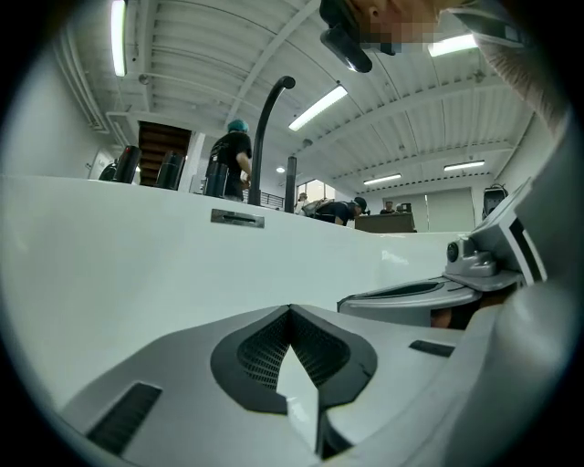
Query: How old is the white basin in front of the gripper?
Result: The age of the basin cannot be determined from the photo.
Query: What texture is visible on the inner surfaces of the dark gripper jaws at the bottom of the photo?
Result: A mesh-like grid texture
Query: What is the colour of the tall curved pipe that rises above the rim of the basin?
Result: Black
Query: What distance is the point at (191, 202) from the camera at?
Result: In camera coordinates, the point at (191, 202) has a depth of 0.220 meters.
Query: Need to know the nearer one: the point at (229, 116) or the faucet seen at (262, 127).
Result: From the camera's viewpoint, the closer of the point at (229, 116) and the faucet seen at (262, 127) is the faucet seen at (262, 127).
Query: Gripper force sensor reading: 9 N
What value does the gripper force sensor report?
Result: 9 N
